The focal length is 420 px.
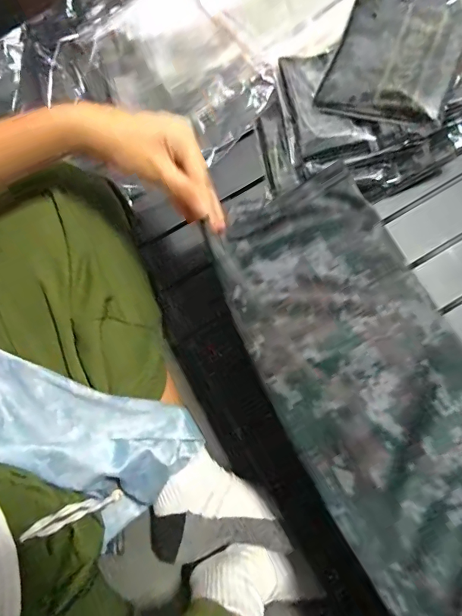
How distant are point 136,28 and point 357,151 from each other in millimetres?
324

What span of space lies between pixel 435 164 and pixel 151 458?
1.421 feet

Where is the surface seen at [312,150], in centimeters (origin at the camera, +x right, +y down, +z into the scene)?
(8.9, -17.2, 45.2)

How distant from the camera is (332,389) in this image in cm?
37.0

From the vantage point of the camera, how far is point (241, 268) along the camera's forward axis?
375 millimetres

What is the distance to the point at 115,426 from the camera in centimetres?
44.7

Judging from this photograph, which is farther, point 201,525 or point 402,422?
point 201,525

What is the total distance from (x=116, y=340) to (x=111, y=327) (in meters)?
0.015

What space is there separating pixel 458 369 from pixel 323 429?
0.152 m

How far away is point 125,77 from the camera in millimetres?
505

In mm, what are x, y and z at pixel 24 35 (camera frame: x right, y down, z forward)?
(-248, -326, 488)

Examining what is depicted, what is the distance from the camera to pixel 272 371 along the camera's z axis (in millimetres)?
348

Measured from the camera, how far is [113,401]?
420mm

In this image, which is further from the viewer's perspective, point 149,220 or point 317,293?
point 149,220

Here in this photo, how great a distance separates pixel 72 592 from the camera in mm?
371

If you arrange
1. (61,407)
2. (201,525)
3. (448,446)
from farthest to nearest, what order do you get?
(201,525)
(61,407)
(448,446)

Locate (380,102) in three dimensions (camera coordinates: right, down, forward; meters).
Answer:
(0.150, -0.206, 0.414)

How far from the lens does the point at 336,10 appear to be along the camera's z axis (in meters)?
0.494

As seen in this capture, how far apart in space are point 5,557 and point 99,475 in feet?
0.336

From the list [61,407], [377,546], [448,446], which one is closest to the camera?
[377,546]

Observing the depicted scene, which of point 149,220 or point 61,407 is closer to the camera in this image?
point 61,407

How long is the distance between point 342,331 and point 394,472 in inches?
4.95

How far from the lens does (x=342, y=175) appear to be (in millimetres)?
442
